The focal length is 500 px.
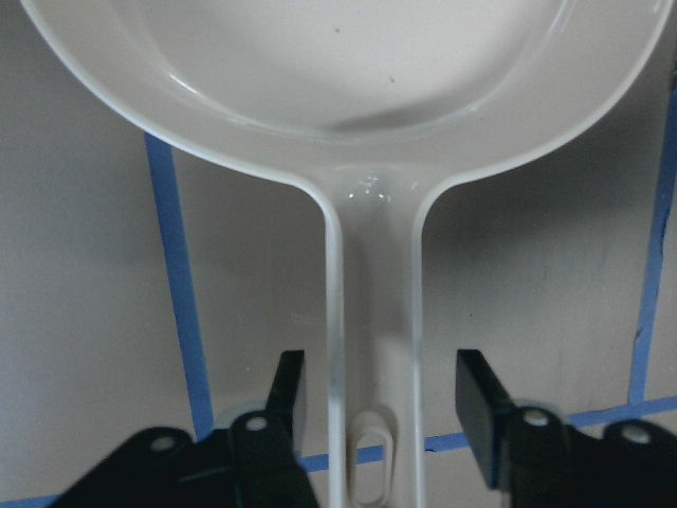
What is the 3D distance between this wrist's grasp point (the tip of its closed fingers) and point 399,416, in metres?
0.02

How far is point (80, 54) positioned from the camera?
0.14 metres

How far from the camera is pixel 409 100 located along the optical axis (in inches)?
8.24

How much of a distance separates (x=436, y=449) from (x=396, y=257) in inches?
6.12

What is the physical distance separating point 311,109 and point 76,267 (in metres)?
0.12

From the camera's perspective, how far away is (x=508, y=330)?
25.6 centimetres

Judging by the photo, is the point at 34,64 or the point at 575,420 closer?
the point at 34,64

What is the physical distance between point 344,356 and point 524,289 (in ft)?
0.43

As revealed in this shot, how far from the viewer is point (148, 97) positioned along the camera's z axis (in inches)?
6.53

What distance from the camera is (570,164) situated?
0.23 meters

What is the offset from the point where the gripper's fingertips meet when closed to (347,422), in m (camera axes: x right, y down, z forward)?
(-0.011, 0.017, 0.003)

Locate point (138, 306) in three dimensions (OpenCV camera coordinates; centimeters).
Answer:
(-9.3, 2.4, 22.1)

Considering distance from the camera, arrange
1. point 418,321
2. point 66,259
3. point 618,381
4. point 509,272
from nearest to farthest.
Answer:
point 418,321, point 66,259, point 509,272, point 618,381

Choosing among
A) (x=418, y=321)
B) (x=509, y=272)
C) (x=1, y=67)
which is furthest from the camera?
(x=509, y=272)

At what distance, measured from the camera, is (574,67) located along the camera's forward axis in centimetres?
19.0

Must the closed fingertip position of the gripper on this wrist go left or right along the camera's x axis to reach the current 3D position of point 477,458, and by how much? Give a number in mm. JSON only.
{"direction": "right", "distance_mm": 23}

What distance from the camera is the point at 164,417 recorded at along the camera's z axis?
239 millimetres

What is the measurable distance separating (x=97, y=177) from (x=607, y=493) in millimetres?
203

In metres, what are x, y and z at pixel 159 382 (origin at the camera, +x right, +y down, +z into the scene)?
(-0.089, 0.061, 0.233)

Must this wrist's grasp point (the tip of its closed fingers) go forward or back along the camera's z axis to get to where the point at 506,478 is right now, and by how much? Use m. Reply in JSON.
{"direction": "back", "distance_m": 0.056}

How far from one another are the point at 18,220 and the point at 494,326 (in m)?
0.22

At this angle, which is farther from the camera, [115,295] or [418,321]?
[115,295]

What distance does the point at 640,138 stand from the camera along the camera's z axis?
23.7 cm

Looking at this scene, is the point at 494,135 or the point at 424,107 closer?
the point at 494,135

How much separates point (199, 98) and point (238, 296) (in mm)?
88

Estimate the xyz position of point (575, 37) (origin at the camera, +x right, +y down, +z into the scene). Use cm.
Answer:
(9.1, -8.6, 19.7)

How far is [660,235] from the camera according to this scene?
0.25 meters
